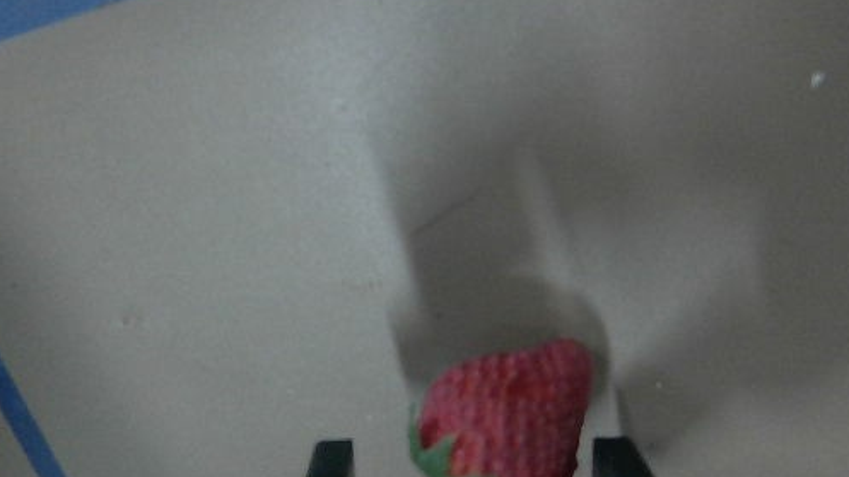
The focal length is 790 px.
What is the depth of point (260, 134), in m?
0.155
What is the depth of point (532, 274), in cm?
15.1
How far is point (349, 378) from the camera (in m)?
0.173
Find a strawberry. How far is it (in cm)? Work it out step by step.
Location: (496, 435)
Opposite edges: (420, 415), (576, 445)
Size in pixels = √((576 - 420)² + (445 - 415)²) = 159 px
Actual size ≈ 3.0 cm
Distance = focal length · actual size / size in pixels = 790 · 3.0 / 159 = 14.9 cm
